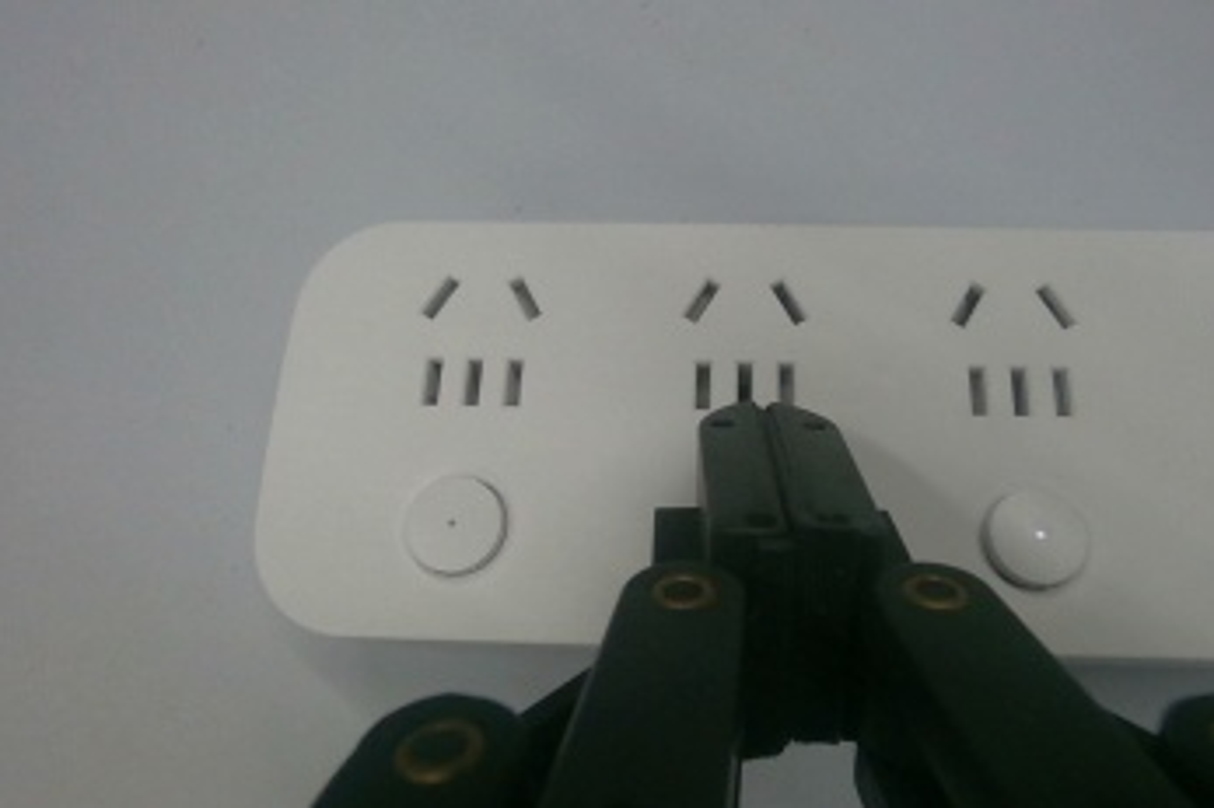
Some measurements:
The round button at <453, 522> is roughly 1.5 centimeters across.
